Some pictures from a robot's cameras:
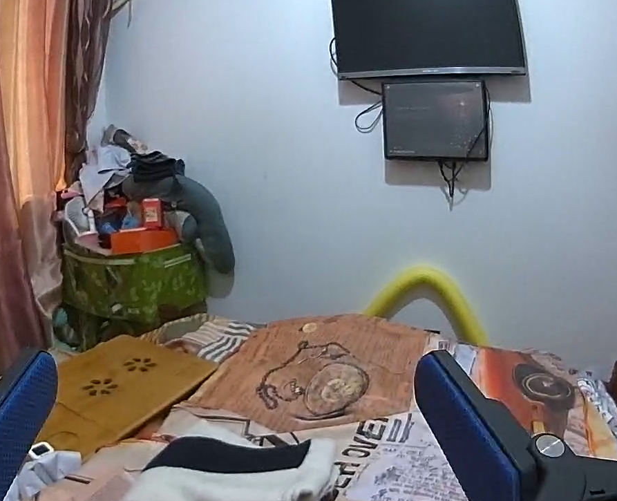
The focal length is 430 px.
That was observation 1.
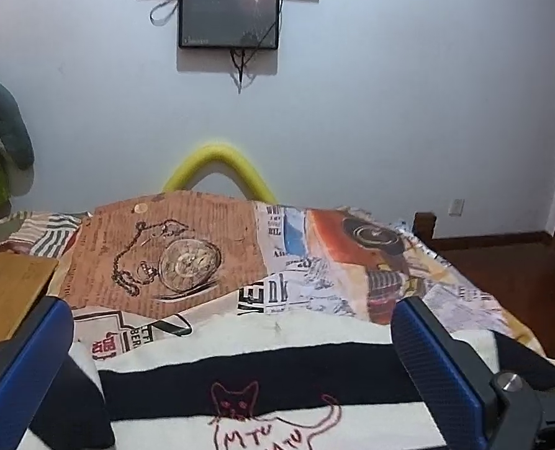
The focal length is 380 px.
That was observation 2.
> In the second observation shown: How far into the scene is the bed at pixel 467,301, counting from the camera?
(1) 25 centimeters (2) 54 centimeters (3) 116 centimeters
2
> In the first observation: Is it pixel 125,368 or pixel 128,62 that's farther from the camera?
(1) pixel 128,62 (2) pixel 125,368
1
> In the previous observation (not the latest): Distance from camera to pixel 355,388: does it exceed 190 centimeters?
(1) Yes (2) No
2
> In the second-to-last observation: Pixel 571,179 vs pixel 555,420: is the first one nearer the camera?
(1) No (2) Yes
1
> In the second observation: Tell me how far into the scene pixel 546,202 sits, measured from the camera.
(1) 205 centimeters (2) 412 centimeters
1
